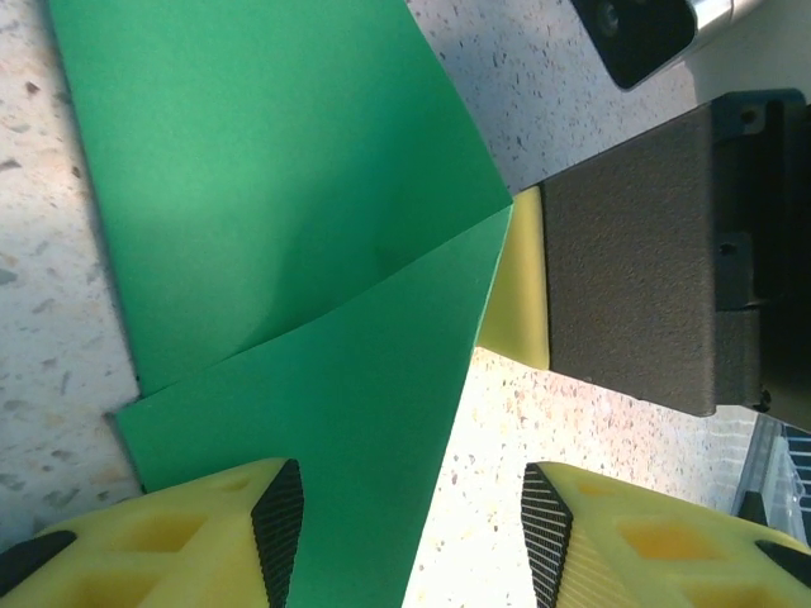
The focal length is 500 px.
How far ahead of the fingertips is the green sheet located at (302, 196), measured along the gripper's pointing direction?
4.0 centimetres
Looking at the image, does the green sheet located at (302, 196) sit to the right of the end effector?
nope
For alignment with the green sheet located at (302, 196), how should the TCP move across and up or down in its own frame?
2.5 centimetres left; 4.4 centimetres up
